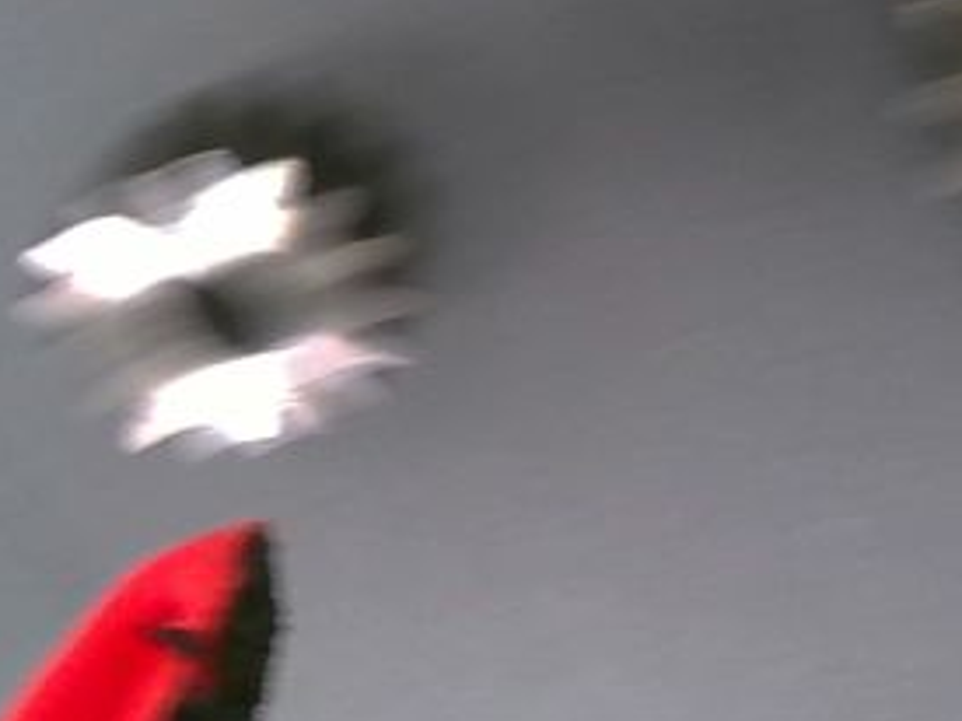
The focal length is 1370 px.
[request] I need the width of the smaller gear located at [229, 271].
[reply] Looks like 47 millimetres.
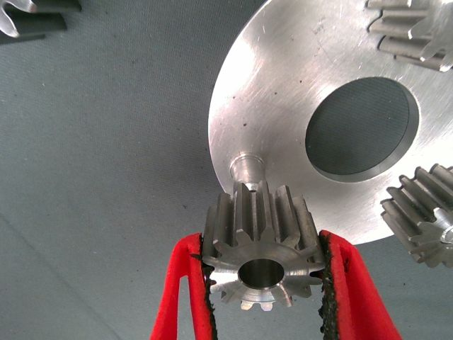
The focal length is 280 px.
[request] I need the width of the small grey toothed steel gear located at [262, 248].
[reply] Looks like 36 millimetres.
